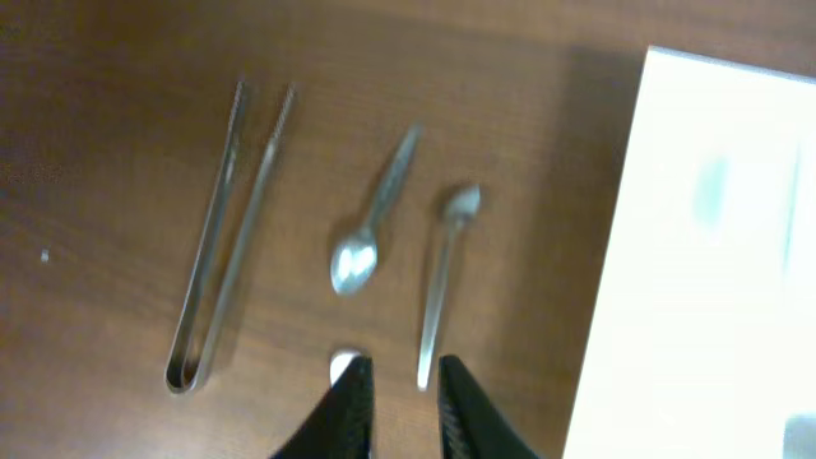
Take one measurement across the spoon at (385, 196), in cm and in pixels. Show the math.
Real span ≈ 13.3 cm
Edge pixels: (338, 292), (420, 128)
Span in the image = √((420 − 338)² + (292 − 128)²) = 183 px
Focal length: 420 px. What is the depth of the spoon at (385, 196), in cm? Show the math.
Distance from the camera = focal length × real span / span in the image = 420 × 13.3 / 183 = 30.5 cm
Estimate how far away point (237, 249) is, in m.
0.296
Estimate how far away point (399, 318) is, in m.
0.276
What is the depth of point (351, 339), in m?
0.275
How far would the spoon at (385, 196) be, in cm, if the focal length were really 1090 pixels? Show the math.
Distance from the camera = focal length × real span / span in the image = 1090 × 13.3 / 183 = 79.2 cm
